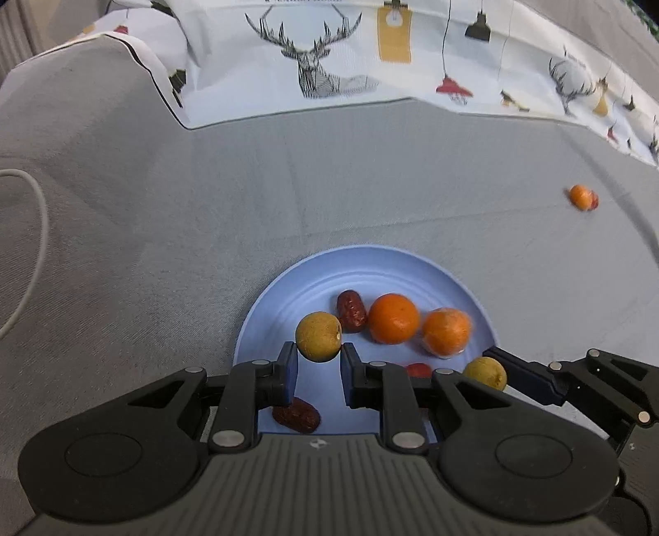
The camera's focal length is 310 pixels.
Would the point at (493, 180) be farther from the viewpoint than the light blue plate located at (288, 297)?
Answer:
yes
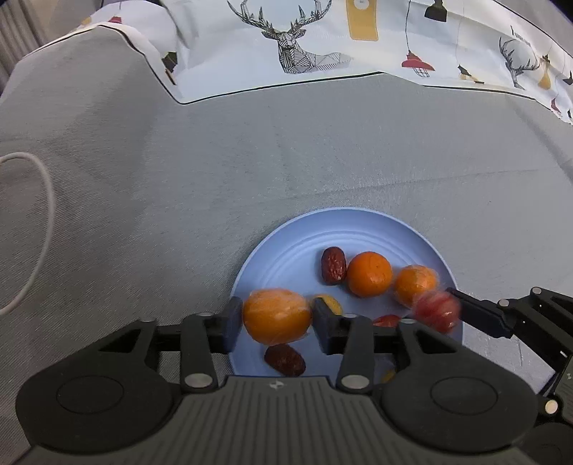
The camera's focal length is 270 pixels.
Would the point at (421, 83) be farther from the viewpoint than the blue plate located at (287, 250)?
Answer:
yes
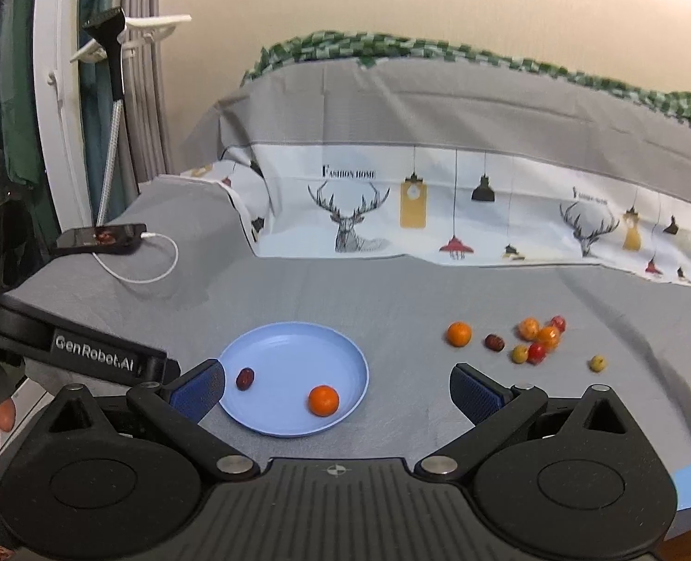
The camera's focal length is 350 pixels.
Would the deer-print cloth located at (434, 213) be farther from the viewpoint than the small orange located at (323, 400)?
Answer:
yes
